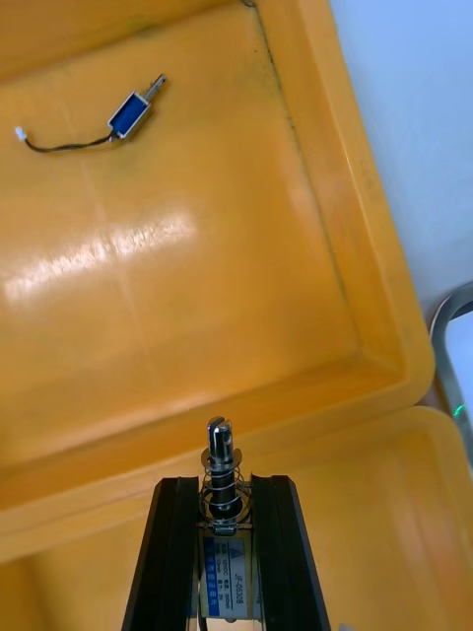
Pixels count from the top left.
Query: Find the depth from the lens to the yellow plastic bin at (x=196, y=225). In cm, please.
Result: 28.2 centimetres
